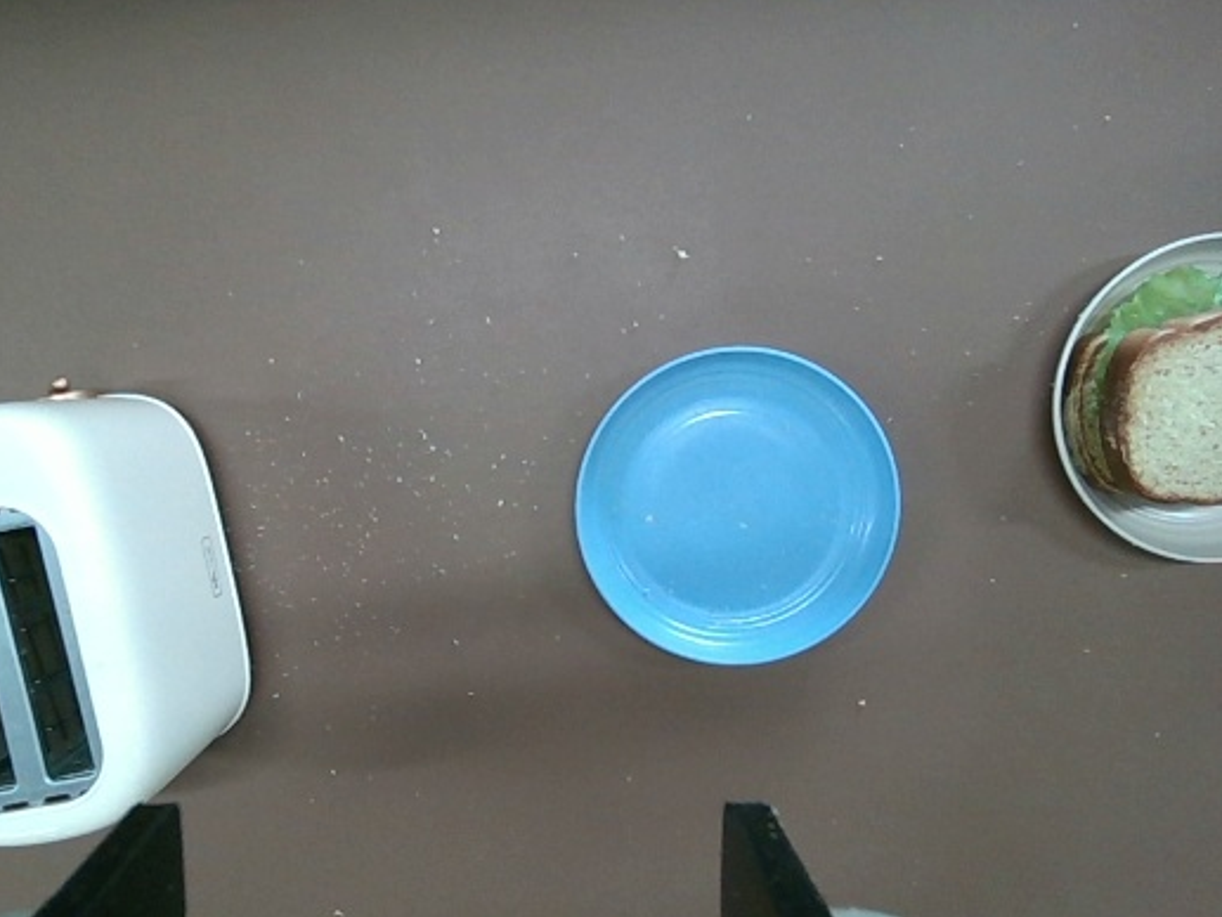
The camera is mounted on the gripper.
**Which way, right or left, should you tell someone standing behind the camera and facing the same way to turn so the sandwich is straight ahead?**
Right

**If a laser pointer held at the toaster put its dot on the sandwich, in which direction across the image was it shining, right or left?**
Right

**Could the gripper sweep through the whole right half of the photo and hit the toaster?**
No

